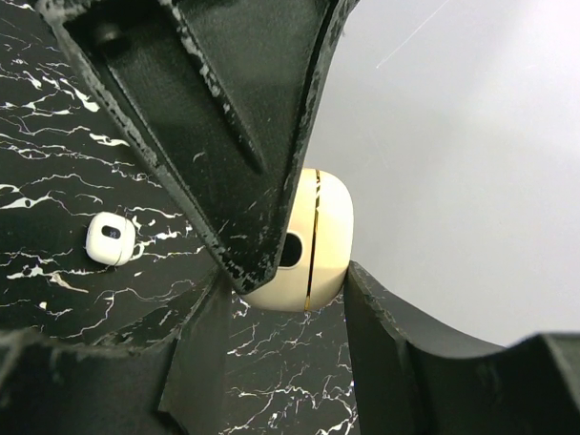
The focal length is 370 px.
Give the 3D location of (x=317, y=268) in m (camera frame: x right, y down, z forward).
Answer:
(0.009, 0.018, 0.130)

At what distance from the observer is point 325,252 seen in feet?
0.423

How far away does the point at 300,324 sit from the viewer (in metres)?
0.568

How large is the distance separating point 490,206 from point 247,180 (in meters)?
0.569

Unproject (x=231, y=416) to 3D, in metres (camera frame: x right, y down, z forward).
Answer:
(-0.065, 0.219, 0.407)

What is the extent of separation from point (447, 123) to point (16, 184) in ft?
1.921

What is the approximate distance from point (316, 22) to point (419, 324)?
0.246ft

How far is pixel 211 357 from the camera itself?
0.100 m

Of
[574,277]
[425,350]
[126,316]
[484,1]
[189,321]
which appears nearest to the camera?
[425,350]

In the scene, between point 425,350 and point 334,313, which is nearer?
point 425,350

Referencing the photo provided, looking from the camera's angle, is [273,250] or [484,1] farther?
[484,1]

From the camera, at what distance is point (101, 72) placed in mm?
80

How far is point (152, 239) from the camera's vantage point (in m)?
0.430

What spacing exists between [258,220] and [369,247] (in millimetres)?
609

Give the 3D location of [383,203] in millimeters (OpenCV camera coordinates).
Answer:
(167, -25, 672)

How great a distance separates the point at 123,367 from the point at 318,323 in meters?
0.574

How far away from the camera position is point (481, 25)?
22.57 inches

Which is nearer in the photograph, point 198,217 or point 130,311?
point 198,217

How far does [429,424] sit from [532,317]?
1.940 ft

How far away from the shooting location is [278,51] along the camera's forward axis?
91mm

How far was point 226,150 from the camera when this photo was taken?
0.311 ft

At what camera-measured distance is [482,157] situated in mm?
575

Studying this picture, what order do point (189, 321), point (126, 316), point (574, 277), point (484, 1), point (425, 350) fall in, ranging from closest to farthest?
point (425, 350), point (189, 321), point (126, 316), point (574, 277), point (484, 1)
